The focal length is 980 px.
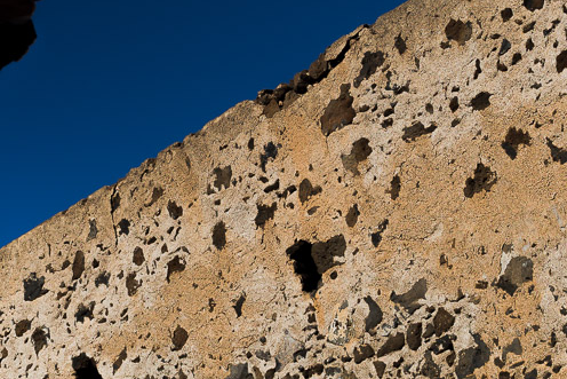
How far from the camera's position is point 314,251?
531cm

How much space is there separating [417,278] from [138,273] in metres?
2.23

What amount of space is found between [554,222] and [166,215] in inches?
107

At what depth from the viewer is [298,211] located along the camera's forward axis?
17.8 ft

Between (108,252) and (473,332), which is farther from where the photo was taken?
(108,252)

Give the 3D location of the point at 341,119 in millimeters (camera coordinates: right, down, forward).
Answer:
(307, -377, 5292)

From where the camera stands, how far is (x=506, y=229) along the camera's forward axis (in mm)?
4463

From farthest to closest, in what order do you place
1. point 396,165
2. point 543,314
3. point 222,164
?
point 222,164, point 396,165, point 543,314

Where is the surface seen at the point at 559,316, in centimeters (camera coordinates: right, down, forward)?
(114, 52, 419)

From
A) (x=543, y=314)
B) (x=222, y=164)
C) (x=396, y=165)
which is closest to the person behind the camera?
(x=543, y=314)

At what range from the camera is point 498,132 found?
4.58 meters

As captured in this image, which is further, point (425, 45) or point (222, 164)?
point (222, 164)

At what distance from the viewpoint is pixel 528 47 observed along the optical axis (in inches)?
179

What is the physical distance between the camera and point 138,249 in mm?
6382

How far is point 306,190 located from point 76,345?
88.0 inches

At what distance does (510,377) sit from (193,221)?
94.2 inches

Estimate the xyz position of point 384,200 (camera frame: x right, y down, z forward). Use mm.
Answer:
(507, 56, 5013)

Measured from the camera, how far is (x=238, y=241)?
18.8 feet

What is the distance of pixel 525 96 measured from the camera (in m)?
4.52

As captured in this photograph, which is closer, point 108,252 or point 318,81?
point 318,81

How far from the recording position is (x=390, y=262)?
4907 millimetres

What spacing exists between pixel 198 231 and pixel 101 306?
1021 mm

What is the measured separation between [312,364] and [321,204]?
0.85 m
